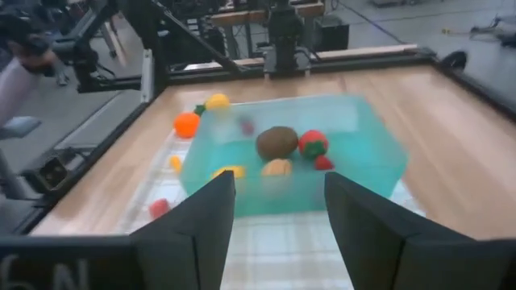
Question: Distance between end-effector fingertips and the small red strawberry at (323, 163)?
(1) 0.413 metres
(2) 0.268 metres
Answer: (2) 0.268 metres

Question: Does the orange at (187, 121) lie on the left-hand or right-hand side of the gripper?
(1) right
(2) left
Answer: (2) left

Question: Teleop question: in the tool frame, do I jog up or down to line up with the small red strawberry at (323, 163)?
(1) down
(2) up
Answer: (1) down

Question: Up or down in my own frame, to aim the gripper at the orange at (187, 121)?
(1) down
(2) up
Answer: (1) down

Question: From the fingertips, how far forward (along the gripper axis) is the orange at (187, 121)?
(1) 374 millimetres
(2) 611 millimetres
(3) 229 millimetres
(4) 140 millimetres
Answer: (1) 374 millimetres

